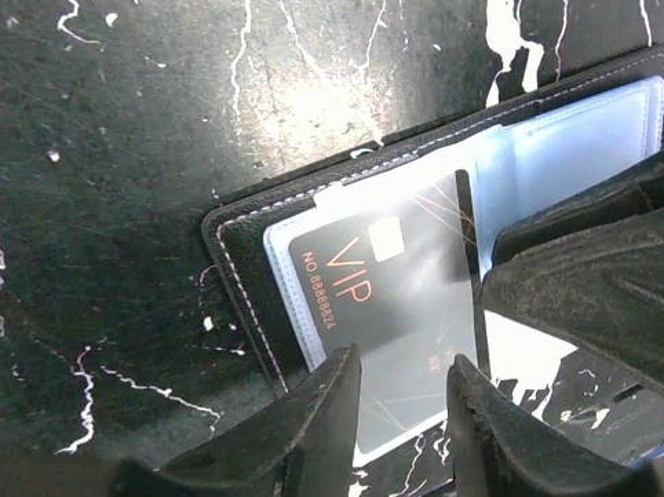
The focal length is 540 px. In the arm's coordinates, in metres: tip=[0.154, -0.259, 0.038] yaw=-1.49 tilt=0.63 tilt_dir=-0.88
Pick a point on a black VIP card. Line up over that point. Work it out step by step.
Black VIP card: pixel (387, 276)
Going straight down, the gripper lands at: (367, 326)
Gap right in the image ≈ 0.006 m
Gap up in the image ≈ 0.017 m
Image right, in the arm's axes = (cos(yaw), sin(yaw)) = (cos(-1.49), sin(-1.49)) = (0.081, -0.997)
Image up, in the arm's axes = (-sin(yaw), cos(yaw)) = (0.997, 0.081)
Move = gap right × image right + gap up × image up = 0.006 × (0.081, -0.997) + 0.017 × (0.997, 0.081) = (0.017, -0.005) m
Goal = tip + move = (0.154, -0.259) + (0.017, -0.005) = (0.171, -0.264) m
Length of the move = √(0.017² + (-0.005)²) = 0.018 m
Lined up before the move (within 0.02 m)? 0.018 < 0.02, so yes
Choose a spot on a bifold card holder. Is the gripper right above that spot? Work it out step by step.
Bifold card holder: pixel (364, 249)
Going straight down, the gripper lands at: (367, 326)
Gap right in the image ≈ -0.001 m
Gap up in the image ≈ 0.026 m
Image right, in the arm's axes = (cos(yaw), sin(yaw)) = (cos(-1.49), sin(-1.49)) = (0.081, -0.997)
Image up, in the arm's axes = (-sin(yaw), cos(yaw)) = (0.997, 0.081)
Move = gap right × image right + gap up × image up = -0.001 × (0.081, -0.997) + 0.026 × (0.997, 0.081) = (0.026, 0.003) m
Goal = tip + move = (0.154, -0.259) + (0.026, 0.003) = (0.180, -0.256) m
Length of the move = √(0.026² + 0.003²) = 0.026 m
Lined up (within 0.02 m)? 0.026 ≥ 0.02, so no
